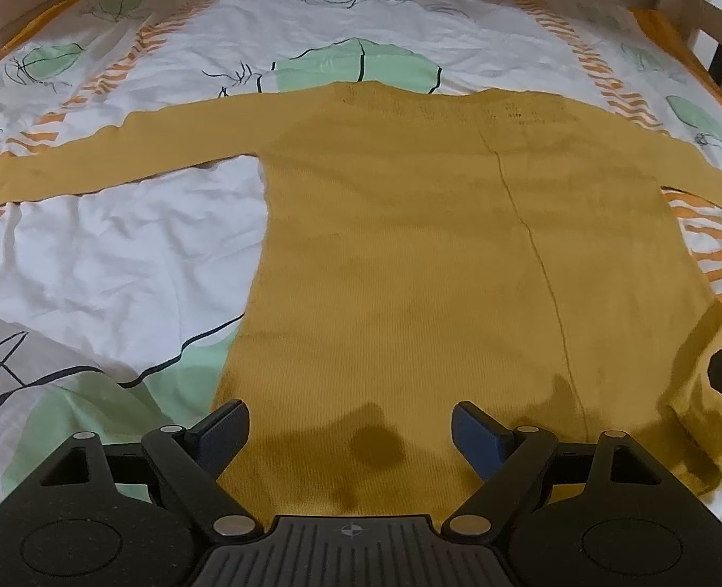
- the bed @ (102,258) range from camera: 25.8 cm
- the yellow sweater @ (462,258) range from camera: 25.5 cm
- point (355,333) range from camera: 22.2 cm
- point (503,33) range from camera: 55.0 cm
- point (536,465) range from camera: 7.7 cm
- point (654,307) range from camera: 23.6 cm
